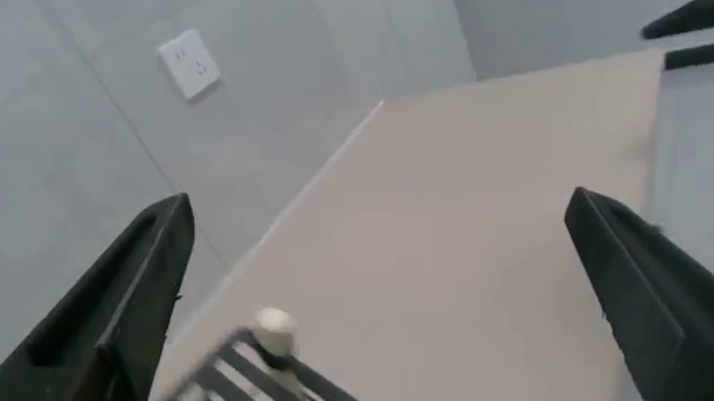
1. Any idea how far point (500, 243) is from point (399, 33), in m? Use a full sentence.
A string stretched from point (500, 243) to point (399, 33) would measure 0.836 m.
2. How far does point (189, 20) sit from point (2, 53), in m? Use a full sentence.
The 3D distance between point (2, 53) and point (189, 20) comes to 0.287 m.
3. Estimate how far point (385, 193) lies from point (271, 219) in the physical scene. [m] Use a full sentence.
The actual distance between point (271, 219) and point (385, 193) is close to 0.211 m.
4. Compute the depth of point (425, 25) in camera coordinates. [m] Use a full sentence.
The range from the camera to point (425, 25) is 1.476 m.
